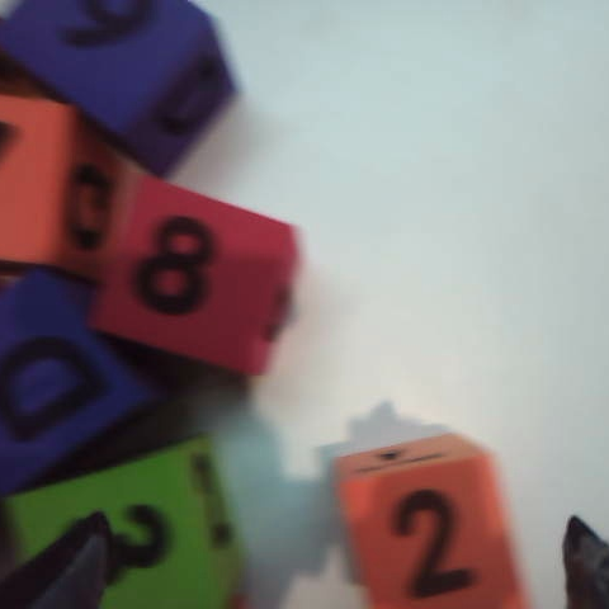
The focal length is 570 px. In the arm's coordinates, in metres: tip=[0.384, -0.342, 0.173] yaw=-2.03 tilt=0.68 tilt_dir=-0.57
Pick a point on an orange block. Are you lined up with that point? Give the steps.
Orange block: pixel (421, 501)
Going straight down, the gripper lands at: (334, 470)
Gap right in the image ≈ 0.027 m
Gap up in the image ≈ -0.007 m
Image right, in the arm's axes = (cos(yaw), sin(yaw)) = (cos(-2.03), sin(-2.03)) = (-0.443, -0.896)
Image up, in the arm's axes = (-sin(yaw), cos(yaw)) = (0.896, -0.443)
Move = gap right · image right + gap up · image up = 0.027 · (-0.443, -0.896) + (-0.007) · (0.896, -0.443) = (-0.018, -0.021) m
Target = tip + move = (0.384, -0.342) + (-0.018, -0.021) = (0.366, -0.363) m
Length of the move = √((-0.018)² + (-0.021)²) = 0.028 m
Lined up (within 0.02 m)? 0.028 ≥ 0.02, so no
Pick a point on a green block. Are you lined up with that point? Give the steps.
Green block: pixel (161, 501)
Going straight down, the gripper lands at: (334, 470)
Gap right in the image ≈ -0.050 m
Gap up in the image ≈ -0.008 m
Image right, in the arm's axes = (cos(yaw), sin(yaw)) = (cos(-2.03), sin(-2.03)) = (-0.443, -0.896)
Image up, in the arm's axes = (-sin(yaw), cos(yaw)) = (0.896, -0.443)
Move = gap right · image right + gap up · image up = -0.050 · (-0.443, -0.896) + (-0.008) · (0.896, -0.443) = (0.015, 0.048) m
Target = tip + move = (0.384, -0.342) + (0.015, 0.048) = (0.399, -0.294) m
Length of the move = √(0.015² + 0.048²) = 0.050 m
Lined up (within 0.02 m)? 0.050 ≥ 0.02, so no
